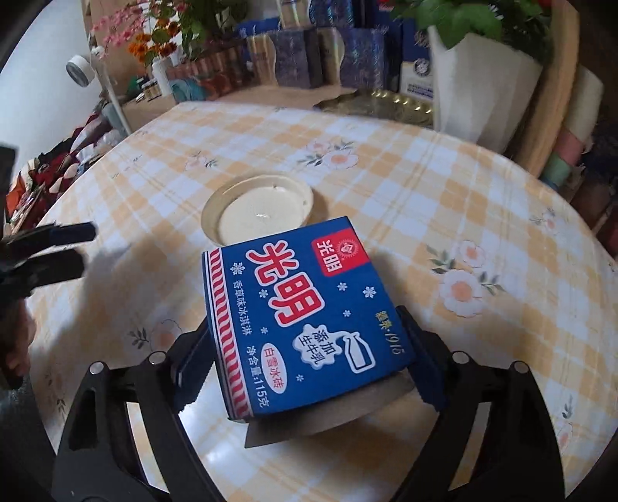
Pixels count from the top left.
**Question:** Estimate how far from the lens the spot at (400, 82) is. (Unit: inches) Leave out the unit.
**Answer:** 17.2

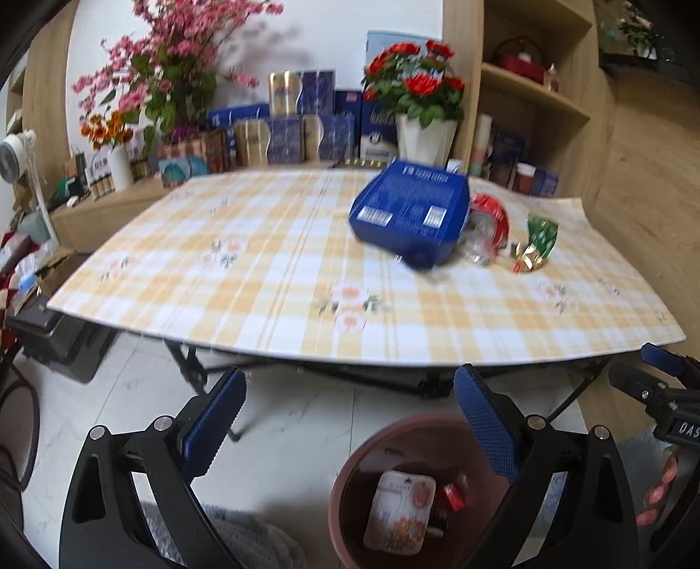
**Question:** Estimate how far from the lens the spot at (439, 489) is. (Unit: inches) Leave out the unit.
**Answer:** 15.1

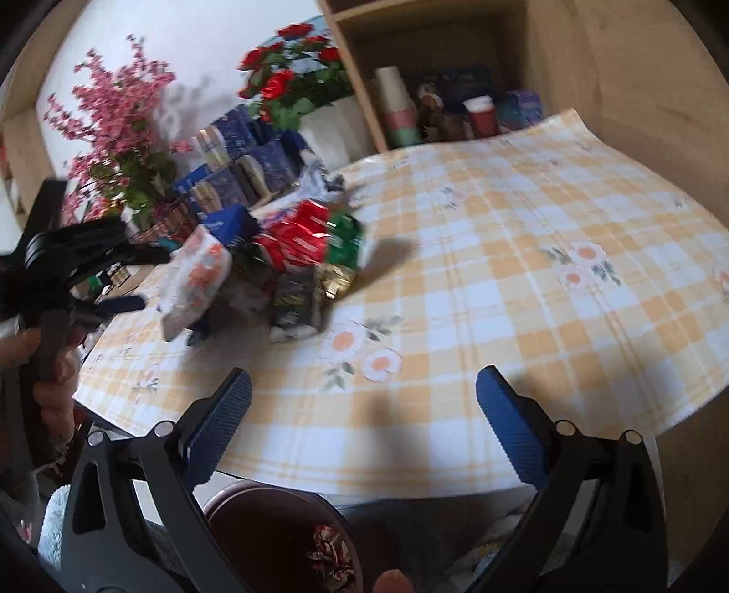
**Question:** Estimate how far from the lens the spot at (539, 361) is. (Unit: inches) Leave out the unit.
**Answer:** 5.3

